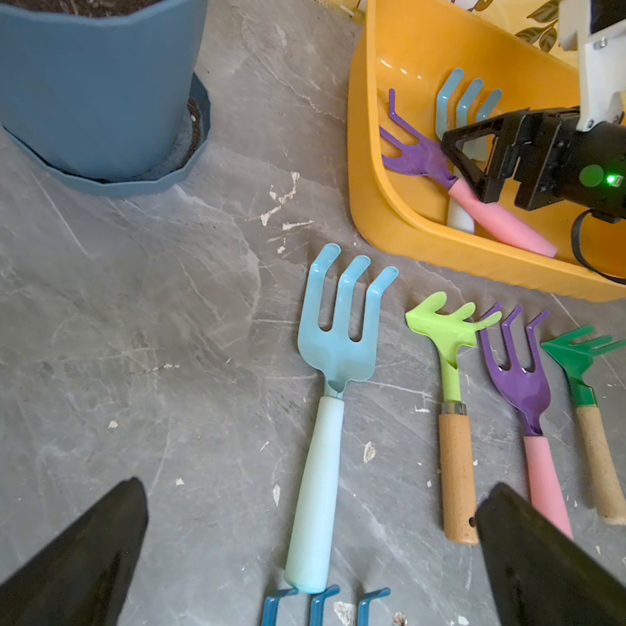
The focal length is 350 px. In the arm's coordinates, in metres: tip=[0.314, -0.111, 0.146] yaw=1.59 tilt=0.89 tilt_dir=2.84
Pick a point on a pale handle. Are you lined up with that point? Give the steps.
Pale handle: at (611, 503)
Spot straight below the gripper: (225, 468)
Gap right in the image ≈ 0.312 m
Gap up in the image ≈ -0.032 m
Image right, in the arm's axes = (cos(yaw), sin(yaw)) = (cos(1.59), sin(1.59)) = (-0.019, 1.000)
Image up, in the arm's axes = (-sin(yaw), cos(yaw)) = (-1.000, -0.019)
Move = gap right * image right + gap up * image up = 0.312 * (-0.019, 1.000) + (-0.032) * (-1.000, -0.019) = (0.026, 0.313) m
New position = tip + move = (0.314, -0.111) + (0.026, 0.313) = (0.340, 0.202) m
Distance to move = sqrt(0.026^2 + 0.313^2) = 0.314 m
Lined up (within 0.02 m)? 0.314 >= 0.02, so no
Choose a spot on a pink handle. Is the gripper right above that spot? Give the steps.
Pink handle: at (503, 225)
Spot straight below the gripper: (225, 468)
Gap right in the image ≈ 0.211 m
Gap up in the image ≈ 0.176 m
Image right, in the arm's axes = (cos(yaw), sin(yaw)) = (cos(1.59), sin(1.59)) = (-0.019, 1.000)
Image up, in the arm's axes = (-sin(yaw), cos(yaw)) = (-1.000, -0.019)
Move = gap right * image right + gap up * image up = 0.211 * (-0.019, 1.000) + 0.176 * (-1.000, -0.019) = (-0.180, 0.208) m
New position = tip + move = (0.314, -0.111) + (-0.180, 0.208) = (0.134, 0.097) m
Distance to move = sqrt((-0.180)^2 + 0.208^2) = 0.275 m
Lined up (within 0.02 m)? 0.275 >= 0.02, so no
